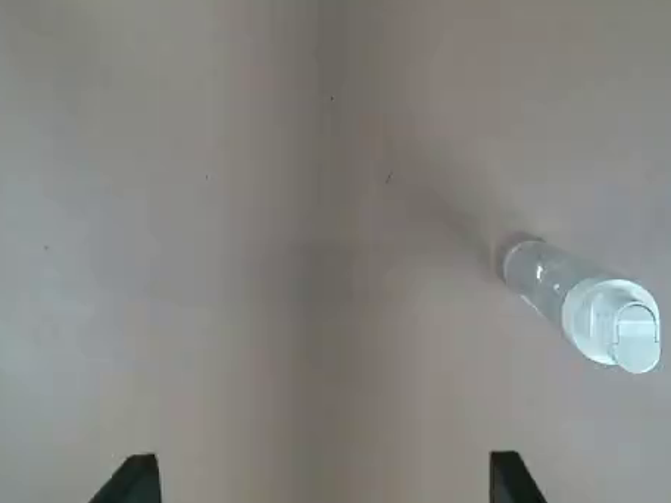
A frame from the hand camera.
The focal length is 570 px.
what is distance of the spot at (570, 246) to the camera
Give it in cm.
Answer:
58.6 centimetres
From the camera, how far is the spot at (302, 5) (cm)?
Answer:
57.5 centimetres
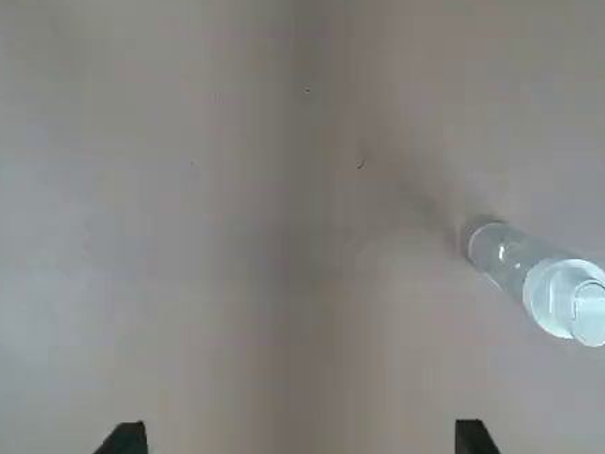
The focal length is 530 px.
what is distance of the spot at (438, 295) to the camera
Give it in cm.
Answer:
60.3 centimetres
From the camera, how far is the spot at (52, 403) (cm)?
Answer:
66.8 centimetres
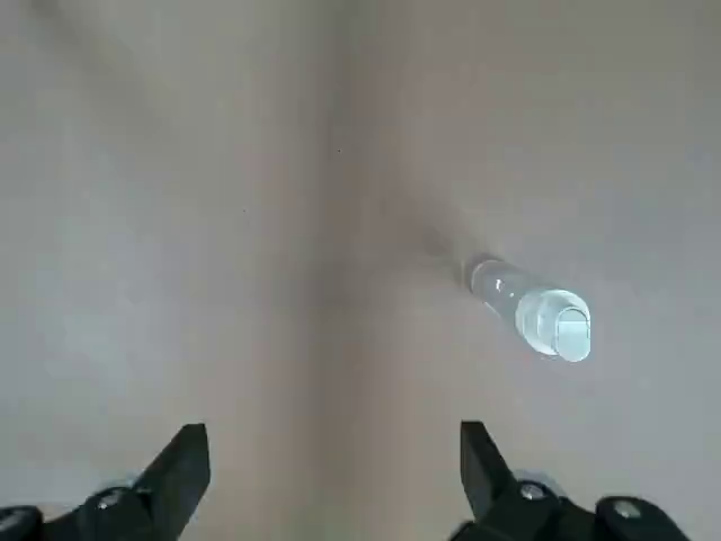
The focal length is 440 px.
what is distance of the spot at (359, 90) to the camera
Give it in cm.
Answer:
57.1 centimetres
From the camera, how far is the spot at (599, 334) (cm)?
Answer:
60.8 centimetres
